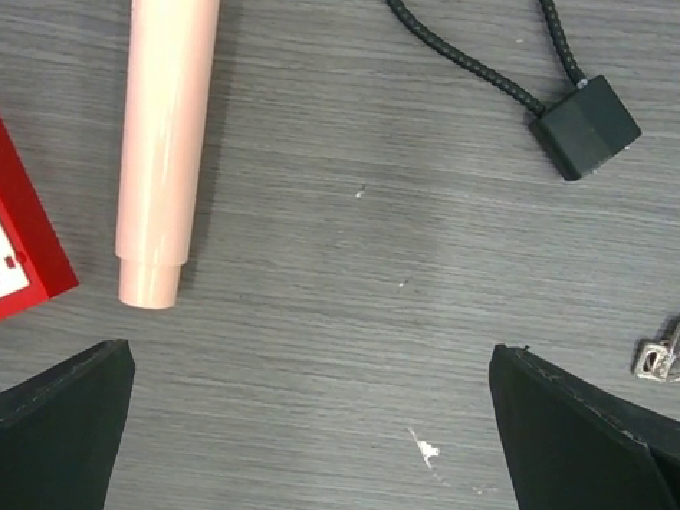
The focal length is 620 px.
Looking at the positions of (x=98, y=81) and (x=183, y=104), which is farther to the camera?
(x=98, y=81)

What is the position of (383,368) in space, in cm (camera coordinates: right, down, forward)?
(2.0, 5.4, 29.4)

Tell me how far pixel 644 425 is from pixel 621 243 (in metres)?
0.212

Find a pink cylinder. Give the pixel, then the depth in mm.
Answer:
(168, 108), 247 mm

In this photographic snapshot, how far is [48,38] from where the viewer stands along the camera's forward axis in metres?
0.272

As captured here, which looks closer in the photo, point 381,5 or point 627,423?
point 627,423

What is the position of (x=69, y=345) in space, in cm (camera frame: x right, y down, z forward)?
(-13.0, 4.4, 29.2)

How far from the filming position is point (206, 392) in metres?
0.296

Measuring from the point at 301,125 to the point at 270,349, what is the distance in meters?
0.104

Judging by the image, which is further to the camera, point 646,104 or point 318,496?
point 318,496

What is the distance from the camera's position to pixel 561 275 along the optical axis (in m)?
0.287

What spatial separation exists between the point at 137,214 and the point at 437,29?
0.150 m

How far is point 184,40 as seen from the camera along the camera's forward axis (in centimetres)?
24.3

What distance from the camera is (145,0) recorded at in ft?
0.783

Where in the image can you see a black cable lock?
(587, 130)

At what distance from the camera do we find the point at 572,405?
102mm

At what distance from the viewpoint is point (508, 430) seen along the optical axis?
0.135m

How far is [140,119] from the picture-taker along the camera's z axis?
24.8 cm

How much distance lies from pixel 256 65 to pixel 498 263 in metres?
0.140
